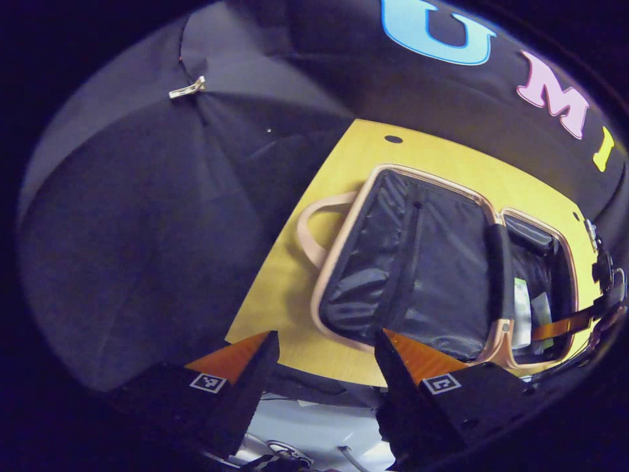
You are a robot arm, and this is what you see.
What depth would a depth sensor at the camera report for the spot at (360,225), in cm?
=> It's 26.3 centimetres away.
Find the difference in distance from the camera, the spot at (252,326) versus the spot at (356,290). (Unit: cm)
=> The spot at (252,326) is farther by 5.0 centimetres.
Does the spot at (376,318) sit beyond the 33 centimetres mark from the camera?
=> nope
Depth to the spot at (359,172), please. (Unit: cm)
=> Approximately 44.2 centimetres.
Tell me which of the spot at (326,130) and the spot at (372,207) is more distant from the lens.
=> The spot at (326,130) is the farther one.
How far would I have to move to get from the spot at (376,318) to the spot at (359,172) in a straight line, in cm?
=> 35.9 centimetres or so.
